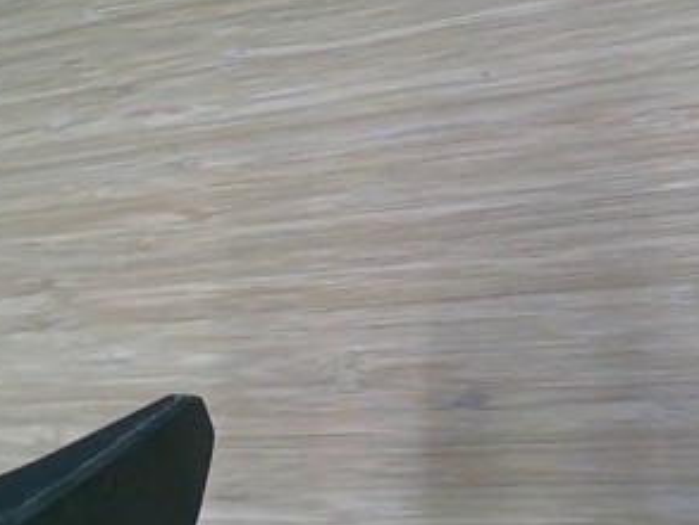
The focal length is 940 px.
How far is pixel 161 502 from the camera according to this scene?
0.134 meters

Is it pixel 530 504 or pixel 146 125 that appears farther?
pixel 146 125

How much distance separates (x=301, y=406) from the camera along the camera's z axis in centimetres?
25.2

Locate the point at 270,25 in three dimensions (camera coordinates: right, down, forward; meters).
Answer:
(-0.022, -0.070, 0.287)

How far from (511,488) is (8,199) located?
19.0 centimetres

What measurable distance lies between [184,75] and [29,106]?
0.059 meters

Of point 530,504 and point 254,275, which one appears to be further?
point 254,275

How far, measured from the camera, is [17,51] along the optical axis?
0.330 meters

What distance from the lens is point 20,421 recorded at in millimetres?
293

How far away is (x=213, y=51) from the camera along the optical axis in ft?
0.966

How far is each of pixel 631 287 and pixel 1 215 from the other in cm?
20.3

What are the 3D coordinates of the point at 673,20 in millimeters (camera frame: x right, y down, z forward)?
(82, -62, 232)

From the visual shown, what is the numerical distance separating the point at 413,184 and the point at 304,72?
0.052 metres

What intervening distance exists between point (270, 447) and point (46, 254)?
102 millimetres

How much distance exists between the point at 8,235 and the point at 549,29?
18.1 centimetres

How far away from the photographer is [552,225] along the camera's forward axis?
0.765 feet

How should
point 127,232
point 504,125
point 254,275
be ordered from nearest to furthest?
1. point 504,125
2. point 254,275
3. point 127,232

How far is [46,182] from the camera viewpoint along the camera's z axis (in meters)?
0.311

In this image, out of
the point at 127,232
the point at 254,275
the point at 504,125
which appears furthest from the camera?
the point at 127,232

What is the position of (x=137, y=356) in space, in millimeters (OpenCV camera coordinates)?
(-60, 28, 280)

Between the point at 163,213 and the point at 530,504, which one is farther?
the point at 163,213

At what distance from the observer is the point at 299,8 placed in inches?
11.19

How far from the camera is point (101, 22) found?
0.317m
